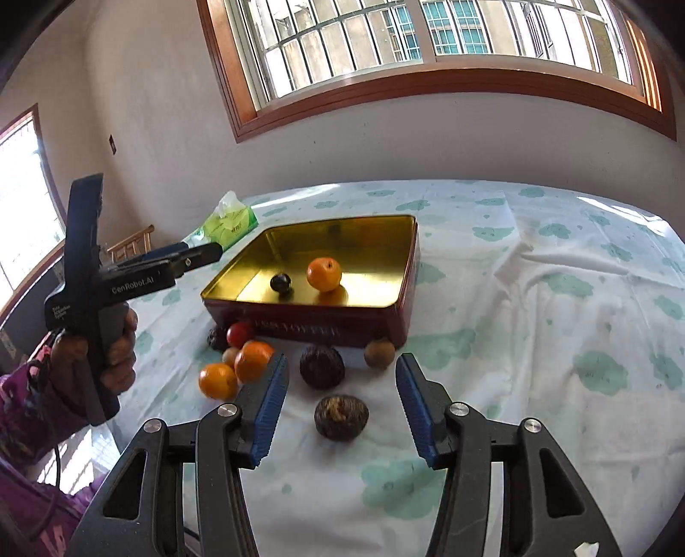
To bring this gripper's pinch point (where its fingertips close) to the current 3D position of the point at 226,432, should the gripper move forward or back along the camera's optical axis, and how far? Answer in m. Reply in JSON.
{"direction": "back", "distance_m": 0.064}

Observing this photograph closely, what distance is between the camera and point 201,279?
0.433 meters

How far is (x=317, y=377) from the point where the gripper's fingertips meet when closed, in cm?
8.1

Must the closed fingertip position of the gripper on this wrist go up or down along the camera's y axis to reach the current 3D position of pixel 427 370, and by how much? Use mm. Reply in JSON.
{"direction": "down", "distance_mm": 26}

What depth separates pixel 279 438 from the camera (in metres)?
0.178

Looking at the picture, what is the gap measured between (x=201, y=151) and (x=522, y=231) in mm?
1312

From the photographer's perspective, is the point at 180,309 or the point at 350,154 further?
the point at 350,154

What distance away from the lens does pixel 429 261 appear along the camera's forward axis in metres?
0.315

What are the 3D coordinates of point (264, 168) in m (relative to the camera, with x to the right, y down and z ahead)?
(-0.300, -0.480, 0.919)

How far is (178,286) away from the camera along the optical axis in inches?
17.39

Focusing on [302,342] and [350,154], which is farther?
[350,154]

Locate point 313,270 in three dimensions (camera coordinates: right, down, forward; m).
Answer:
(-0.032, -0.024, 0.302)

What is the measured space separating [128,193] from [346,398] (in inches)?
111.38

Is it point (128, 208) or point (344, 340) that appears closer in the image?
point (344, 340)

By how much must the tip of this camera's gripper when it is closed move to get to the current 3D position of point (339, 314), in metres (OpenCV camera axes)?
(-0.002, -0.018, 0.085)

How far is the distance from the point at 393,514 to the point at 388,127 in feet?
2.564

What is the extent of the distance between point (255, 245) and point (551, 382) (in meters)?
0.397

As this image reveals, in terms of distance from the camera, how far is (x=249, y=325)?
0.872 feet

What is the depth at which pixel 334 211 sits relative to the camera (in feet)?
1.741

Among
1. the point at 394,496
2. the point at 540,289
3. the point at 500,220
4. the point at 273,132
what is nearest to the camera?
the point at 394,496

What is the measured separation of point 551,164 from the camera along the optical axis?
0.443 m

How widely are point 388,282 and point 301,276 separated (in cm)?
12.3

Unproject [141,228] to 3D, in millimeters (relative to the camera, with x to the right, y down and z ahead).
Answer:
(-2051, -652, 2071)

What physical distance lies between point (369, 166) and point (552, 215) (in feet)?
1.772

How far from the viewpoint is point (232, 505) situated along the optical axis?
0.040 meters

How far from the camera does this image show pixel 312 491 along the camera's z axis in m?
0.139

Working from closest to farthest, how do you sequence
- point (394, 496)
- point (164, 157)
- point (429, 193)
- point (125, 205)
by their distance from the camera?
point (394, 496) → point (429, 193) → point (164, 157) → point (125, 205)
